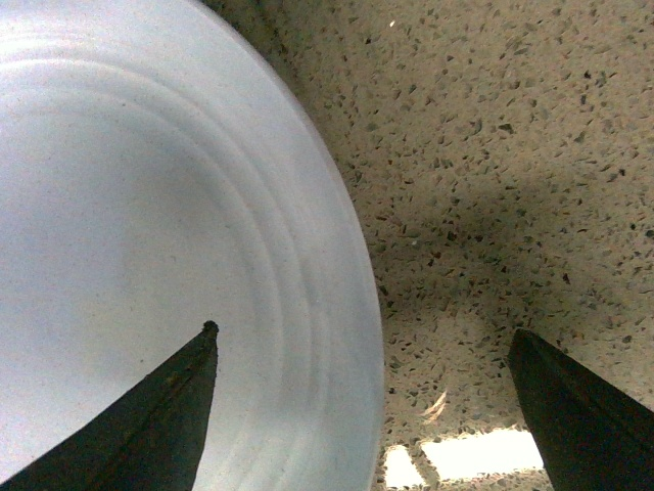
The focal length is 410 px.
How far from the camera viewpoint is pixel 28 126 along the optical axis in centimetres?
13.0

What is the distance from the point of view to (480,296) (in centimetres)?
11.6

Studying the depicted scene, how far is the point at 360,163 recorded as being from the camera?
0.12m

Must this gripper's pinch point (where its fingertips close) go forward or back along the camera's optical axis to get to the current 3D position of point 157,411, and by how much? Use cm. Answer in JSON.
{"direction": "back", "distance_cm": 3.0}

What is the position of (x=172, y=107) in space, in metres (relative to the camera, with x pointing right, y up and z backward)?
(-0.045, 0.041, -0.117)

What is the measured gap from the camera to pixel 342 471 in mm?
106

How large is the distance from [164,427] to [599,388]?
3.19 inches

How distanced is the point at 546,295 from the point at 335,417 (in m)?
0.07

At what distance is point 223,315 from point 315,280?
0.03 m

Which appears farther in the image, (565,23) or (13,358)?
(13,358)

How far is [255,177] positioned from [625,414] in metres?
0.10

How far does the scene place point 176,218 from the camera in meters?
0.12

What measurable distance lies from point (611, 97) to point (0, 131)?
0.18 meters

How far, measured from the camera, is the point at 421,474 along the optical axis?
119 millimetres

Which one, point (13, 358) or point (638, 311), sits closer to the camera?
point (638, 311)

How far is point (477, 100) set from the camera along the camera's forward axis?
115 mm

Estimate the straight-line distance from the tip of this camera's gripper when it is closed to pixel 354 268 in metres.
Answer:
0.02

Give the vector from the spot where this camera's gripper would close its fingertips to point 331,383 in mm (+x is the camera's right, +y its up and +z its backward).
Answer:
(-7, -14, -10)

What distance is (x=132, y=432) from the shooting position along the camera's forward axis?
6.5 centimetres

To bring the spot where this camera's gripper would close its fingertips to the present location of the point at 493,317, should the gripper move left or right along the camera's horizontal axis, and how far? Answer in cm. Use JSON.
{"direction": "right", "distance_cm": 3.9}

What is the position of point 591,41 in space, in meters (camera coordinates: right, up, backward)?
(0.072, 0.057, -0.109)

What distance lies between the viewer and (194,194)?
121 millimetres

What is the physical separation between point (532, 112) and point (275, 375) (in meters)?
0.10

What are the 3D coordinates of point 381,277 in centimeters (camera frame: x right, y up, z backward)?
(1.6, -0.8, -12.0)
